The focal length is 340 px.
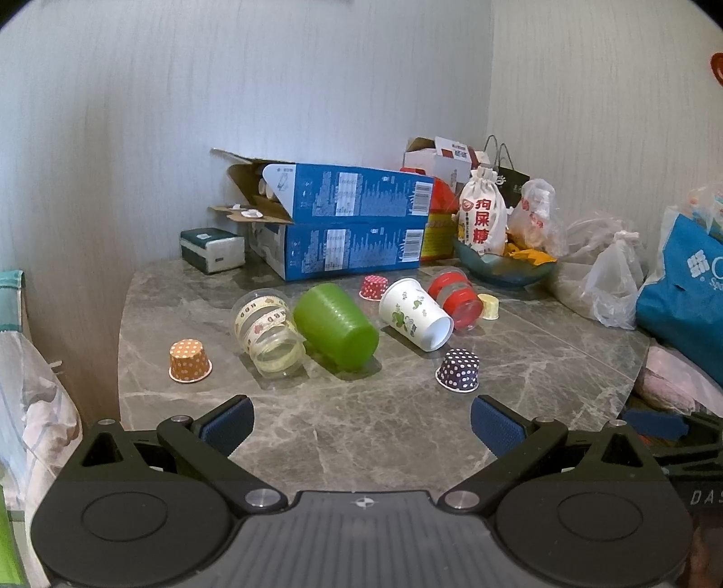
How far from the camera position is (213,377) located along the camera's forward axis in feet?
1.043

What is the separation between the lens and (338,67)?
665 millimetres

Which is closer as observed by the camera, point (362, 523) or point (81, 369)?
point (362, 523)

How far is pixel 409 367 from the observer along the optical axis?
0.374m

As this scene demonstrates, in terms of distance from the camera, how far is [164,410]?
0.265m

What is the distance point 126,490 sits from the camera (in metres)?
0.051

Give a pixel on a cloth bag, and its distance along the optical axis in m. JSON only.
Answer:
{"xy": [483, 215], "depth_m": 0.613}

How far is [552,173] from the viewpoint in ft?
2.911

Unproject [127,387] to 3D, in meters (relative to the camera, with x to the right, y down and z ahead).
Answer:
(-0.240, 0.070, 0.281)

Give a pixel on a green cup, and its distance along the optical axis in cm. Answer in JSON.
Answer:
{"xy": [337, 326], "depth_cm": 33.8}

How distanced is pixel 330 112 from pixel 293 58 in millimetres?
175

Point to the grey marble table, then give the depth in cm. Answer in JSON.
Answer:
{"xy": [362, 421], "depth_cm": 28.9}

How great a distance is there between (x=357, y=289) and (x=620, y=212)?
822 mm

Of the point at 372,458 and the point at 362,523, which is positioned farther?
the point at 372,458

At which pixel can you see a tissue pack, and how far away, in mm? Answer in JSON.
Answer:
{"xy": [213, 249], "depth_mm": 563}

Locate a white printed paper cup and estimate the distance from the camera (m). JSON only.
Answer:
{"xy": [416, 312], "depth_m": 0.391}

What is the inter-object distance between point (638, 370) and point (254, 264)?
72.2 centimetres

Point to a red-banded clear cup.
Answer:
(454, 294)

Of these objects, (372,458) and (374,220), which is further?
(374,220)

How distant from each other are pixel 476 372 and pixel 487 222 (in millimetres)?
389

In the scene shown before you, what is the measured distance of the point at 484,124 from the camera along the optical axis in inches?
40.09

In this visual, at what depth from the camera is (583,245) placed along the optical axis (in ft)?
2.090

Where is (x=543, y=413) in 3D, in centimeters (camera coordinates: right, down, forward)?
(19.2, 9.9, 30.9)
